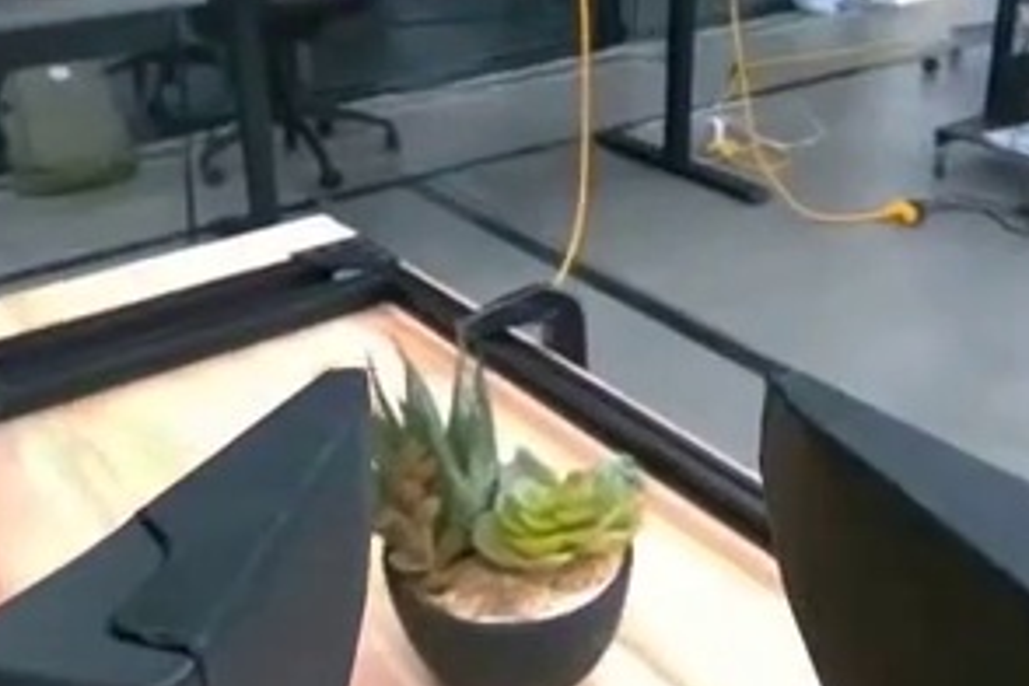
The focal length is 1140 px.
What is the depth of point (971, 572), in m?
0.07
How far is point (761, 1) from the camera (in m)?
5.01
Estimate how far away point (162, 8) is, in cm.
116.4
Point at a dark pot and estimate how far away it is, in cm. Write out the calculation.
Position in the image: (505, 666)
Opposite edges: (409, 642), (618, 624)
Apparent size = sqrt((618 - 409)^2 + (642 - 624)^2) = 210 px
Actual size: about 8.2 cm
Depth = focal length * actual size / apparent size = 1140 * 8.2 / 210 = 44.5 cm
